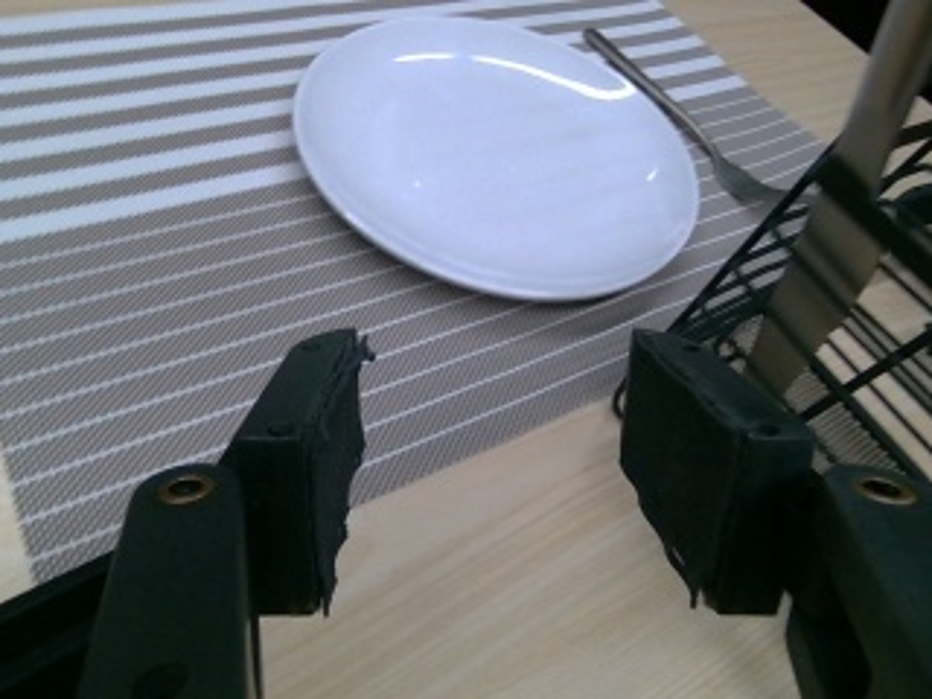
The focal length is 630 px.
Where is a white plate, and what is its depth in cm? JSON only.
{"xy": [490, 152], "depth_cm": 31.9}
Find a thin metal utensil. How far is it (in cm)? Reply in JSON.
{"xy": [749, 190], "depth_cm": 34.8}
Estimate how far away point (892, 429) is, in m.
0.28
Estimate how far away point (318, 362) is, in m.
0.09
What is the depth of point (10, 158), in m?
0.27
